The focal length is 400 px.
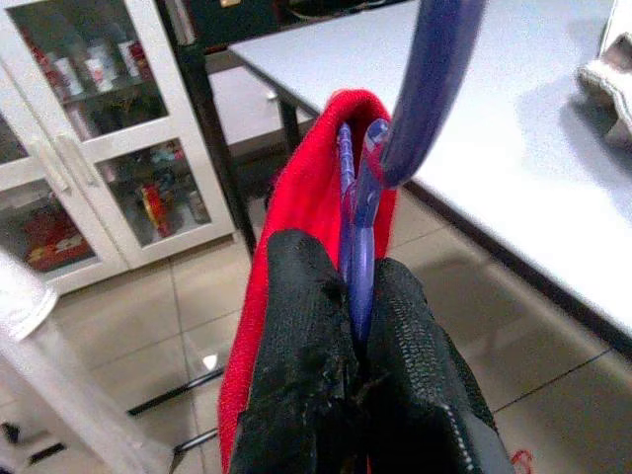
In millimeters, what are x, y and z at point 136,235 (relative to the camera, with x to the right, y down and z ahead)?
(-540, 10, 1210)

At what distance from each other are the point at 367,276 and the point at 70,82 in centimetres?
113.7

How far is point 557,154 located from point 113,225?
115.7 centimetres

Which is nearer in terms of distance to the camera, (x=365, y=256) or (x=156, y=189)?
(x=365, y=256)

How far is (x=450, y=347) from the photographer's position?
65mm

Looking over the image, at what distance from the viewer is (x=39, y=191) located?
1.06 meters

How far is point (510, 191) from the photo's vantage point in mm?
232

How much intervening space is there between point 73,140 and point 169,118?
0.24 m

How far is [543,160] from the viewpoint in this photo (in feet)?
0.81

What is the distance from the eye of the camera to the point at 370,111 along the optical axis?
126 millimetres

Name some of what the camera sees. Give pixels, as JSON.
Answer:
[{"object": "purple hanger", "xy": [422, 93]}]

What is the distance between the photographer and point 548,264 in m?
0.19

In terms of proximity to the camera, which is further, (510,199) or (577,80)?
(577,80)

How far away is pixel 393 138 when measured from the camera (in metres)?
0.06

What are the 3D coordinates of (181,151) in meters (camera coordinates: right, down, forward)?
(-0.380, -0.231, 1.138)

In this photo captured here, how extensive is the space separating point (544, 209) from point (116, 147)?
3.527ft

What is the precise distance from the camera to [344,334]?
0.209 ft

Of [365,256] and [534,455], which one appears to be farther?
[534,455]
